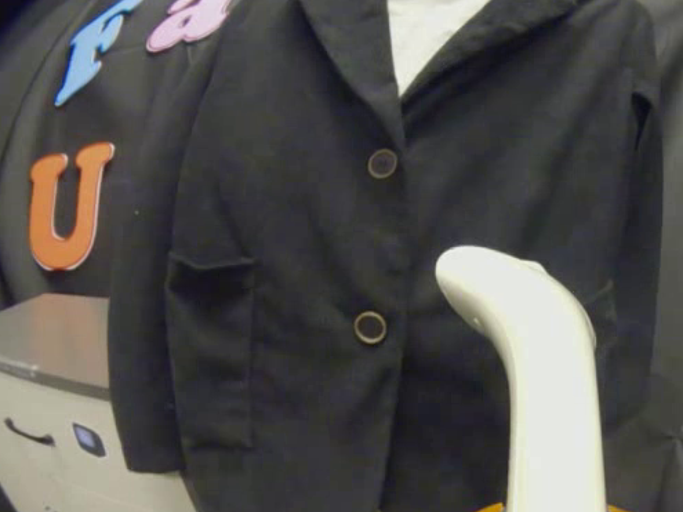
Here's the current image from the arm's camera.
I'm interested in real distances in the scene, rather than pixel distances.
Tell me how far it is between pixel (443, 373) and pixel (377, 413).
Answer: about 2.3 inches
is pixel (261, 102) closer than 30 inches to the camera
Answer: yes
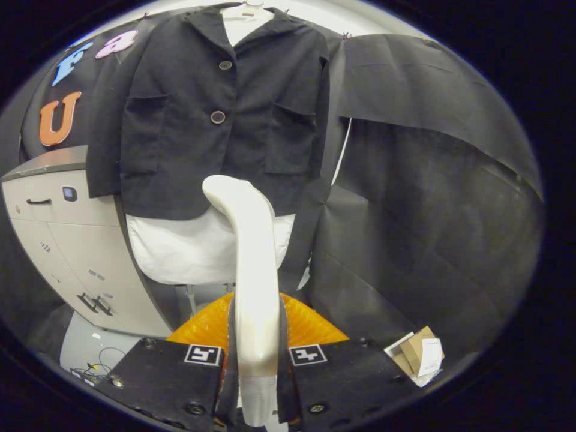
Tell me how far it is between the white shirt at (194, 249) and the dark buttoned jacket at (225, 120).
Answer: about 10.8 inches
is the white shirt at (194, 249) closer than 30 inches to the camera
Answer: yes
